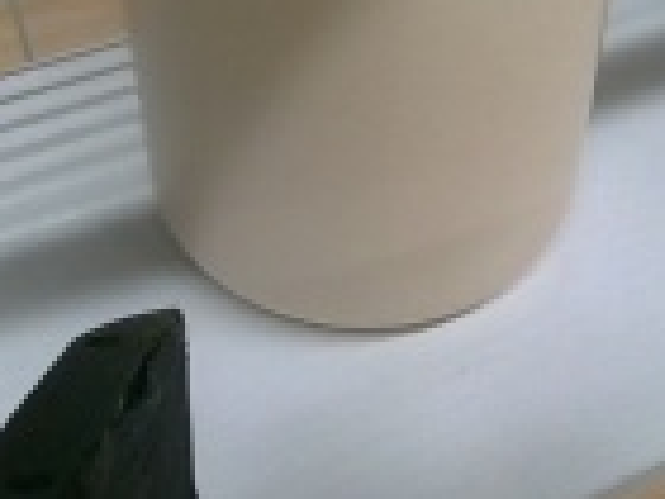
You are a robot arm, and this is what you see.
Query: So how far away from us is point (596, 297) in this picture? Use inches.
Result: approximately 7.9 inches
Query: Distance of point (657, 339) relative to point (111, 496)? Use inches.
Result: approximately 5.6 inches
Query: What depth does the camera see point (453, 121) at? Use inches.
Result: approximately 6.3 inches
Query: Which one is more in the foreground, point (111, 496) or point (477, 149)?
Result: point (111, 496)
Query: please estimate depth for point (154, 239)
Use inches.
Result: approximately 8.3 inches
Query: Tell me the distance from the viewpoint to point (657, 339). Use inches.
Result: approximately 7.6 inches
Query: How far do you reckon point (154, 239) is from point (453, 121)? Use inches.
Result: approximately 3.0 inches
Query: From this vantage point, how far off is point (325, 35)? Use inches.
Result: approximately 5.7 inches
